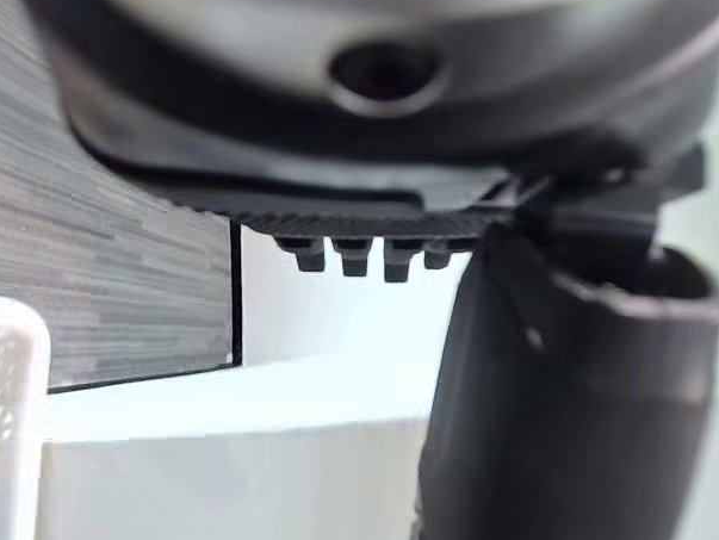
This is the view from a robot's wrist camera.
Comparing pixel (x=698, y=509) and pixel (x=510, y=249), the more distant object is pixel (x=698, y=509).
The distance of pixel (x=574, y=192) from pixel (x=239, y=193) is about 2.0 in.
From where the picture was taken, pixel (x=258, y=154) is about 2.0 in away.
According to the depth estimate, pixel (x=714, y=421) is 5.9 in from the camera.
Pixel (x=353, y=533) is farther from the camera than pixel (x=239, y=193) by 5.0 in.
